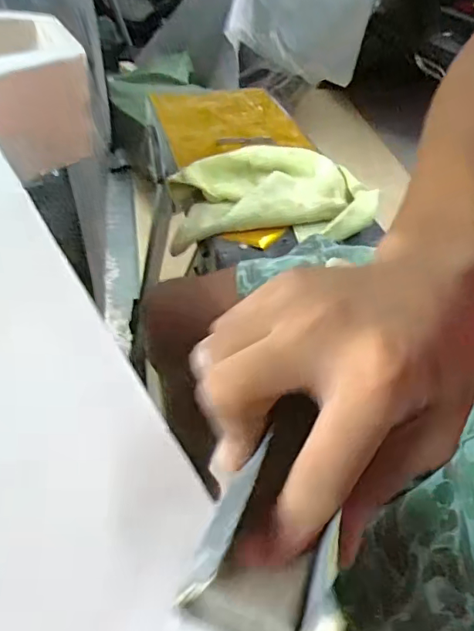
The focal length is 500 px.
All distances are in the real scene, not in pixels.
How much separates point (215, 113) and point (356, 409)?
2.784ft

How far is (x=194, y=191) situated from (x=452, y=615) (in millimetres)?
572

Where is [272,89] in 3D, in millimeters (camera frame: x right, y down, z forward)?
(166, -1068, 2350)

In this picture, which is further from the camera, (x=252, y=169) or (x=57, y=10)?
(x=57, y=10)

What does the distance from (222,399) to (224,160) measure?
0.61 m

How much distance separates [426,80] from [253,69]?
855 mm

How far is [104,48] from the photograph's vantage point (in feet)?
8.01

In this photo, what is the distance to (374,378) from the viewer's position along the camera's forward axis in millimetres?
166

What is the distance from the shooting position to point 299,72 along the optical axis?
7.355 ft

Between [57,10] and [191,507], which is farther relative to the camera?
[57,10]

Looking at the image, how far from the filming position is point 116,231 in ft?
6.09

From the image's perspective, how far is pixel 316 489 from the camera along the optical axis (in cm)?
17.0

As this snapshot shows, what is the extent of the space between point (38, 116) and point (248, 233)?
1.213 feet

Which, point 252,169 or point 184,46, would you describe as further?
point 184,46

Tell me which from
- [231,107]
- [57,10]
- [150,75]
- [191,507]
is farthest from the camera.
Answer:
[150,75]

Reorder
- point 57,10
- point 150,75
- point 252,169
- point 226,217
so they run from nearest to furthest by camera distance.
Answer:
point 226,217
point 252,169
point 57,10
point 150,75

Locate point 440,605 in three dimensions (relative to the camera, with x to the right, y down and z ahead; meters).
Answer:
(0.124, 0.176, 0.303)

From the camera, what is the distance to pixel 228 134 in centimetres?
87.0

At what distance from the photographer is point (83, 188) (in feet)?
5.83

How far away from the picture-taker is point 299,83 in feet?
7.37

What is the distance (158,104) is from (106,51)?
6.138 feet

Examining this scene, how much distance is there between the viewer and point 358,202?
0.67 meters

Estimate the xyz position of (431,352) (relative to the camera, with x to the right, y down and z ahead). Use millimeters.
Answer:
(66, 12, 169)
